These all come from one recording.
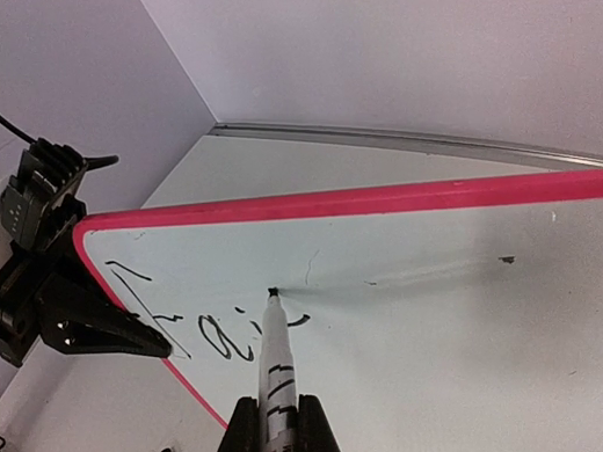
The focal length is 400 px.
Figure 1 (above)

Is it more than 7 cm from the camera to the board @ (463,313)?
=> yes
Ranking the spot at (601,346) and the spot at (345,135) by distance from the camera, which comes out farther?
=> the spot at (345,135)
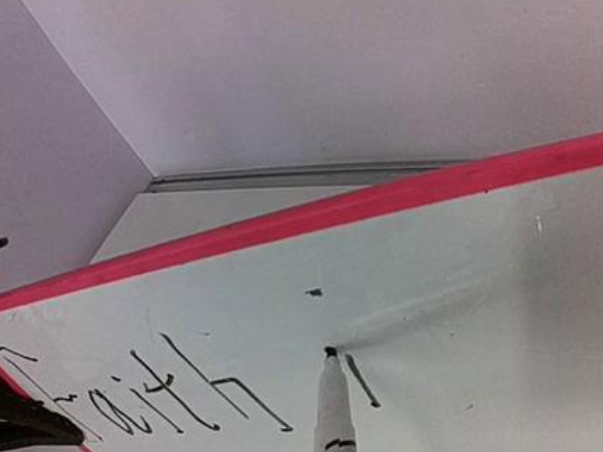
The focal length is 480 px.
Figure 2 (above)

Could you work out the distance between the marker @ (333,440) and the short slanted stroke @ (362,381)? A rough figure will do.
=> about 6 cm
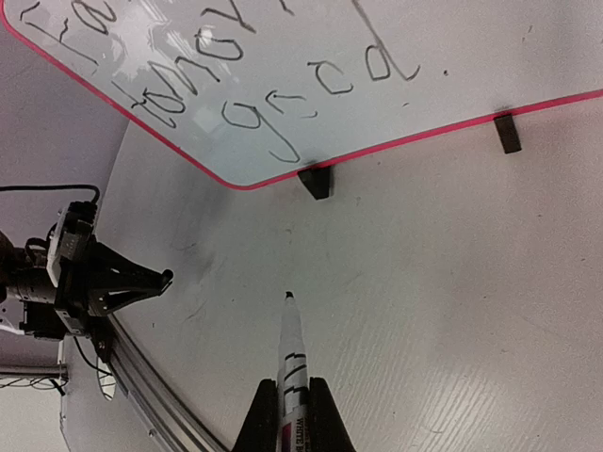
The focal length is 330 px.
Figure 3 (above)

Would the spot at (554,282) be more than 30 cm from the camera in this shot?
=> no
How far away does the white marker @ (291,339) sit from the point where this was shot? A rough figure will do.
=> about 11 cm
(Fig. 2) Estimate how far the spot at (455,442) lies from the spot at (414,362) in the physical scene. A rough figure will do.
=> about 5 cm
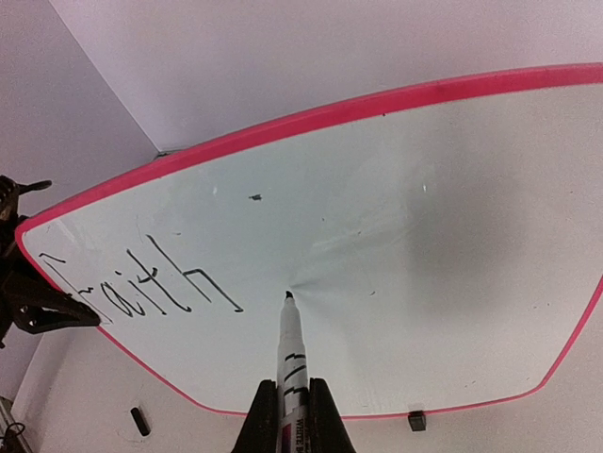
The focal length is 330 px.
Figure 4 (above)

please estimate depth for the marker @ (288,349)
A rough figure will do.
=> about 10 cm
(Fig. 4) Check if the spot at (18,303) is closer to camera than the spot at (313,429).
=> no
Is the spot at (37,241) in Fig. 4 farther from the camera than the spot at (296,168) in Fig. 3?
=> no
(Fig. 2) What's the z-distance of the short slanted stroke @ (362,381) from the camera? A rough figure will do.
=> about 15 cm
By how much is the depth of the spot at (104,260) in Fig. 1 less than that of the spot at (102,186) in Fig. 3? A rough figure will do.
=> 47 cm
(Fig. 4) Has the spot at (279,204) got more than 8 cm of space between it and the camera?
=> yes
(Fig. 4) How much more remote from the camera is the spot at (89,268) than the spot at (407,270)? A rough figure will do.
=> about 4 cm
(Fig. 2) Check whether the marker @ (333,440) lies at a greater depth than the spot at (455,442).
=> no
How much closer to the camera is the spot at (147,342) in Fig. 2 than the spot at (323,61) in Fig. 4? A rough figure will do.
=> 30 cm
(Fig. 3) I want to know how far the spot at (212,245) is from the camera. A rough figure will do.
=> about 36 cm
